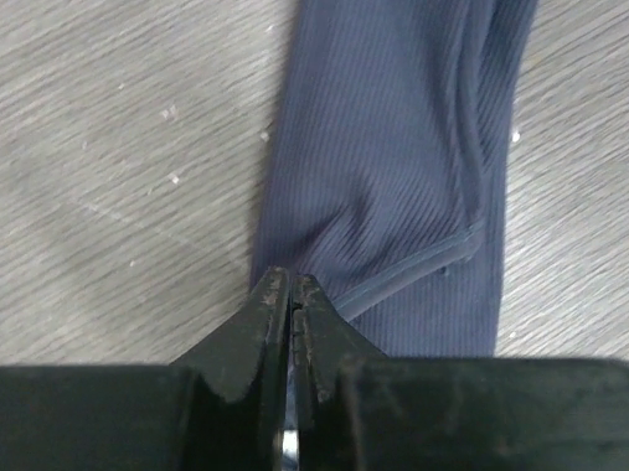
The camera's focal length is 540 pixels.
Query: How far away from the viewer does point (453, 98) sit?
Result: 18.9 centimeters
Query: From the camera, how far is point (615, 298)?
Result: 22.2 centimeters
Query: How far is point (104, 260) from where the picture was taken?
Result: 18.4 centimeters
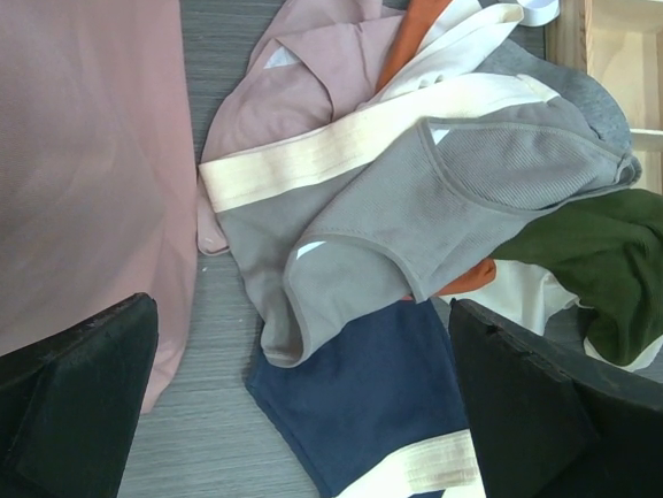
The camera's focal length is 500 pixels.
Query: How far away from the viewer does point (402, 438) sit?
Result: 37.3 centimeters
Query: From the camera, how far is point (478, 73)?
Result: 38.0 centimeters
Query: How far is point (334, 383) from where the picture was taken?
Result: 36.3 centimeters
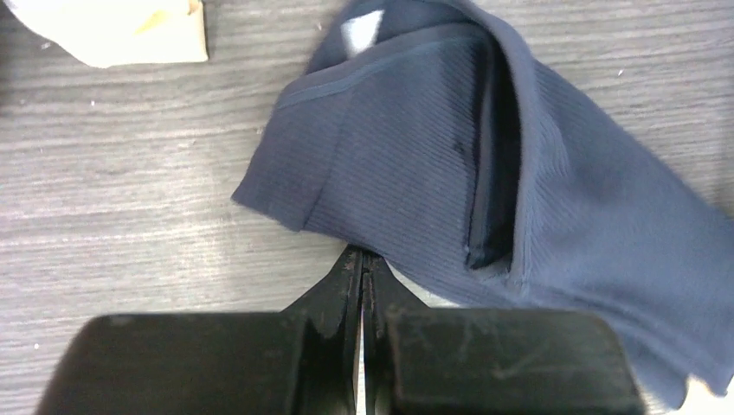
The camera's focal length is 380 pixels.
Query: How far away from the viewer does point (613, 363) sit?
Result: 3.2 centimeters
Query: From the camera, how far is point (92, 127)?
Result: 13.2 centimeters
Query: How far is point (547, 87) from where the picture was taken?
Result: 13.8 centimeters
